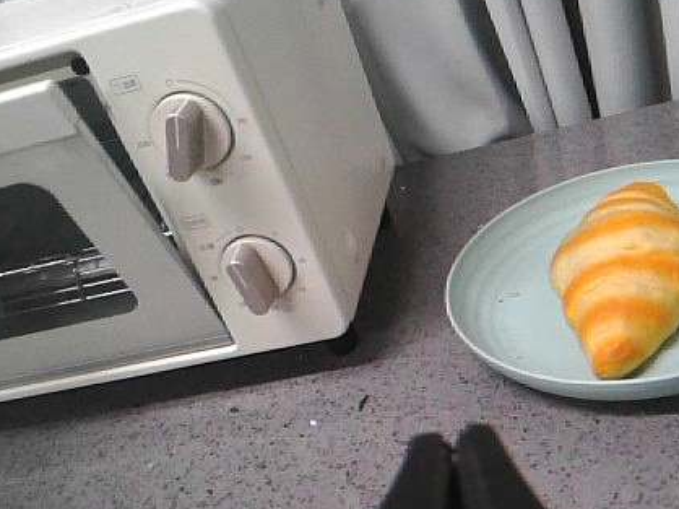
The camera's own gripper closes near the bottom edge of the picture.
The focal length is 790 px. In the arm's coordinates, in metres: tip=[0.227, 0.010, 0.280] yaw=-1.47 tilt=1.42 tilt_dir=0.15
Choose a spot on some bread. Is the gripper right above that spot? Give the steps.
Bread: pixel (631, 278)
Going straight down, the gripper lands: below the image
Error right in the image: about 0.049 m
Error up in the image: about 0.231 m
Image right, in the arm's axes = (cos(yaw), sin(yaw)) = (cos(-1.47), sin(-1.47)) = (0.101, -0.995)
Image up, in the arm's axes = (-sin(yaw), cos(yaw)) = (0.995, 0.101)
Move = error right * image right + error up * image up = 0.049 * (0.101, -0.995) + 0.231 * (0.995, 0.101) = (0.235, -0.025) m
New position = tip + move = (0.227, 0.010) + (0.235, -0.025) = (0.462, -0.015) m
Distance to move = sqrt(0.235^2 + (-0.025)^2) = 0.236 m
Lined up (within 0.02 m)? 0.236 >= 0.02, so no
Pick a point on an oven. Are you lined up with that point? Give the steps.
Oven: pixel (291, 113)
Going straight down, the gripper lands: below the image
Error right in the image: about -0.089 m
Error up in the image: about 0.303 m
Image right, in the arm's axes = (cos(yaw), sin(yaw)) = (cos(-1.47), sin(-1.47)) = (0.101, -0.995)
Image up, in the arm's axes = (-sin(yaw), cos(yaw)) = (0.995, 0.101)
Move = error right * image right + error up * image up = -0.089 * (0.101, -0.995) + 0.303 * (0.995, 0.101) = (0.292, 0.119) m
New position = tip + move = (0.227, 0.010) + (0.292, 0.119) = (0.519, 0.129) m
Distance to move = sqrt(0.292^2 + 0.119^2) = 0.315 m
Lined up (within 0.02 m)? 0.315 >= 0.02, so no
